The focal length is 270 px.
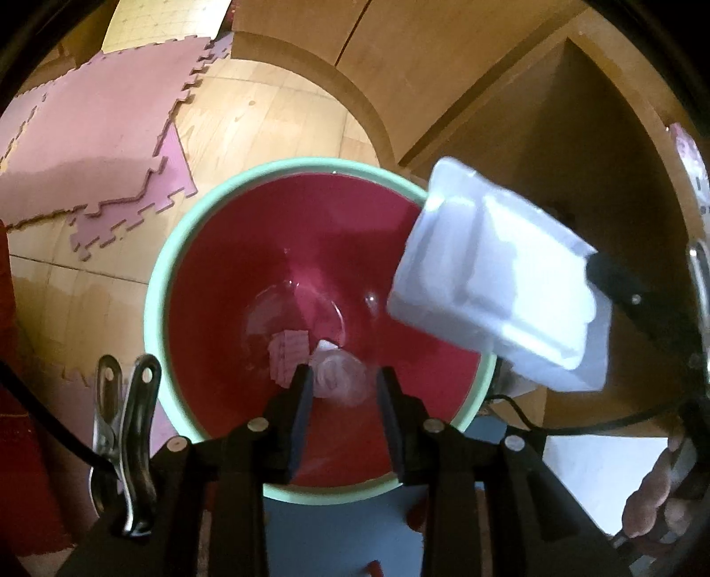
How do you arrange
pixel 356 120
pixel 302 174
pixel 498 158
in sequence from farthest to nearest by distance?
pixel 356 120
pixel 498 158
pixel 302 174

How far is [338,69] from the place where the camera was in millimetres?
396

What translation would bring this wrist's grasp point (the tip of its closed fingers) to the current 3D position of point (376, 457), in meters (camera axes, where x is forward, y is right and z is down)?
(0.063, 0.027, 0.091)

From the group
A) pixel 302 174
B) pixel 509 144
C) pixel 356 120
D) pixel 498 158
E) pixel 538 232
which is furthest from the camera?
pixel 356 120

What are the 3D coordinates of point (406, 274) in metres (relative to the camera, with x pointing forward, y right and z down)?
(0.110, 0.026, -0.012)

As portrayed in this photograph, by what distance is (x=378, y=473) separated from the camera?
172mm

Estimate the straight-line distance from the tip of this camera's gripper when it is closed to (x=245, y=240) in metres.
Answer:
0.145

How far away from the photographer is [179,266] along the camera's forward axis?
132mm

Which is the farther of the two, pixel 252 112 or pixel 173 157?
pixel 252 112

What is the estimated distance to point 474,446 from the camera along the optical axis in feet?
0.230

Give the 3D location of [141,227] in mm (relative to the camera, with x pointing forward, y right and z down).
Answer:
(338, -322, -120)

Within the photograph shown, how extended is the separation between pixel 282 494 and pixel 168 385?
90 mm

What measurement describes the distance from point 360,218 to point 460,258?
0.488ft

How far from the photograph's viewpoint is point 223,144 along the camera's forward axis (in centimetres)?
40.8

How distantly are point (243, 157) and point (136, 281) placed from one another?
0.921 feet

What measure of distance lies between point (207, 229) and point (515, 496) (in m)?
0.193

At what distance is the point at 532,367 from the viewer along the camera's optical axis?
98 mm

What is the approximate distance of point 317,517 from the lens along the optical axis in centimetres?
35.5

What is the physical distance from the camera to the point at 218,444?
0.073 meters

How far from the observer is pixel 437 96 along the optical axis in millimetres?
263

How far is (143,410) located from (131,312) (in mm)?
364

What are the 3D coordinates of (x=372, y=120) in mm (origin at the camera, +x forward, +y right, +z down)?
(456, 60, -363)

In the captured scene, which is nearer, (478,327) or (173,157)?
(478,327)

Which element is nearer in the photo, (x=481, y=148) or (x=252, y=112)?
(x=481, y=148)

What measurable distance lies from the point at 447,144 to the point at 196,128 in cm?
45.1

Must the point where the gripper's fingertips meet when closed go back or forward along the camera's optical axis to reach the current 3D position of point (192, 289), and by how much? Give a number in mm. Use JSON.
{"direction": "forward", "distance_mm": 33}

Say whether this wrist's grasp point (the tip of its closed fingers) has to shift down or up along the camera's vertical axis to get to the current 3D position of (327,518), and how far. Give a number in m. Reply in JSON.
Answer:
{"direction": "down", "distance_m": 0.338}
